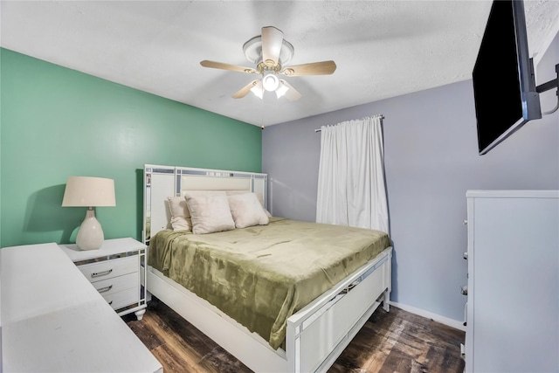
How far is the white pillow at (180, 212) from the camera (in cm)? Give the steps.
Edges: (177, 196), (182, 231)
Real size ~ 40.7 cm
Size in pixels = sqrt((182 - 177)**2 + (231 - 196)**2) = 35 px
Focal length ~ 230 px
Distance = focal length * real size / size in pixels = 230 * 40.7 / 35 = 267.5 cm
